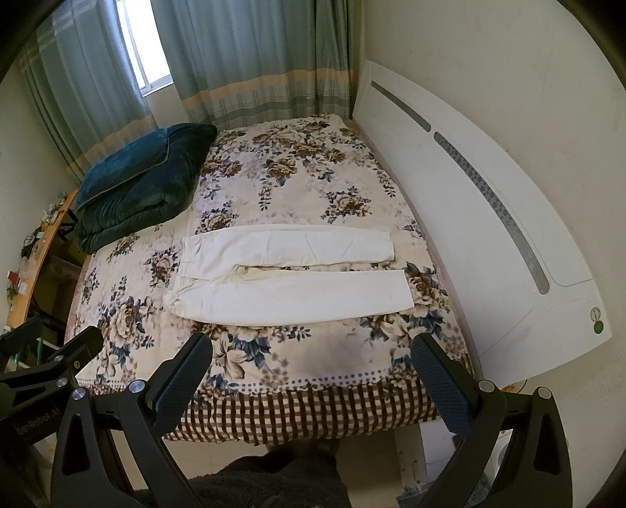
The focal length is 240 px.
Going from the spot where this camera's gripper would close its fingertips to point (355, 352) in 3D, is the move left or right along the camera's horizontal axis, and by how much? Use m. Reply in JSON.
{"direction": "right", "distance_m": 0.136}

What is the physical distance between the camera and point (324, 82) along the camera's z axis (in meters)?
1.442

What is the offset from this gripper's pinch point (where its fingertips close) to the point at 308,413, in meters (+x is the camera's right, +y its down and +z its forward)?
(-0.009, 0.401, 0.485)

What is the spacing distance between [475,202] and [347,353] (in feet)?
2.159

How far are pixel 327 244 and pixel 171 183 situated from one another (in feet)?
2.713

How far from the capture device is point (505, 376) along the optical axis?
48.8cm

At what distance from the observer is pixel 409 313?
0.765m

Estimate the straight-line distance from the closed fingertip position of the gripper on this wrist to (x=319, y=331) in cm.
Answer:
64.8

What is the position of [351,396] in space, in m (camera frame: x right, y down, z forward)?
(0.121, 0.391, 0.635)

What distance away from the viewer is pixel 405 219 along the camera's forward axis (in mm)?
1002

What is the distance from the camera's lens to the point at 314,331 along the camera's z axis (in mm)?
752

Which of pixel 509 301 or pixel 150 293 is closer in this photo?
pixel 509 301

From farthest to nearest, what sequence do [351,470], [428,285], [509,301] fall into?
[351,470] → [428,285] → [509,301]

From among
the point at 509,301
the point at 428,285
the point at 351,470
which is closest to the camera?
the point at 509,301

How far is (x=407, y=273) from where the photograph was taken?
0.850m

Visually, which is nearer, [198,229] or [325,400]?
[325,400]

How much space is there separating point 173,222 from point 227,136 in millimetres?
787

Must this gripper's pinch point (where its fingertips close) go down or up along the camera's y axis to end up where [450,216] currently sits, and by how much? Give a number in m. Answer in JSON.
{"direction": "up", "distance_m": 0.221}

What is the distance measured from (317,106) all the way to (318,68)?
0.330m

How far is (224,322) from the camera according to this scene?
2.557 ft

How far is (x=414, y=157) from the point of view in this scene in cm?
98.0

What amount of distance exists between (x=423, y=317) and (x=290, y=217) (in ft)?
2.188

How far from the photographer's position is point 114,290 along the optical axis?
879mm

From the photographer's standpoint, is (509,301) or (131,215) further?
(131,215)

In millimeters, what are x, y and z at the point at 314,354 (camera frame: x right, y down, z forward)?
(10, 277, 711)

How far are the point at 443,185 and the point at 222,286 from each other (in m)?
0.943

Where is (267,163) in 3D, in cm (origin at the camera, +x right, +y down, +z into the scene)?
(-23.9, -55.6, 124.0)
